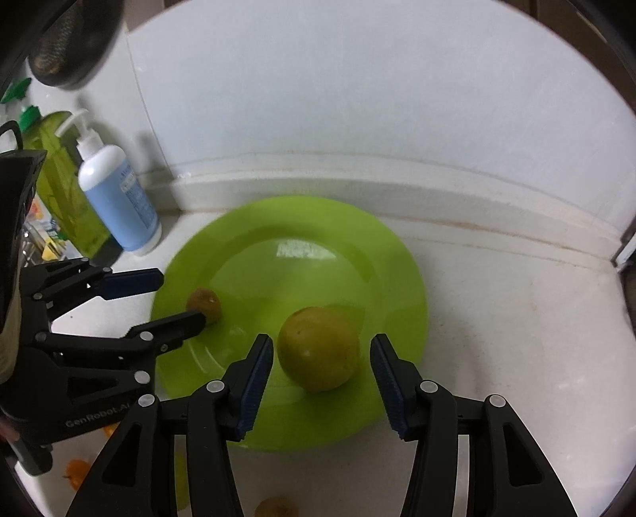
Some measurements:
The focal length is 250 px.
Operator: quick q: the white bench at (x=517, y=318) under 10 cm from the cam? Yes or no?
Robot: No.
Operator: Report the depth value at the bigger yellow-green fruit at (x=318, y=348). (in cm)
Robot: ~12.2 cm.
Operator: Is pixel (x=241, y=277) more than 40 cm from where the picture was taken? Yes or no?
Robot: No.
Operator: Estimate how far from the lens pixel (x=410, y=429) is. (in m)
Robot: ~0.061 m.
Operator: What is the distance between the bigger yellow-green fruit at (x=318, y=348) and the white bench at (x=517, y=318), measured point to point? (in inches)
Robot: ~7.5 in.
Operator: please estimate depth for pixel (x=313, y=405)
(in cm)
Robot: ~13.8 cm.
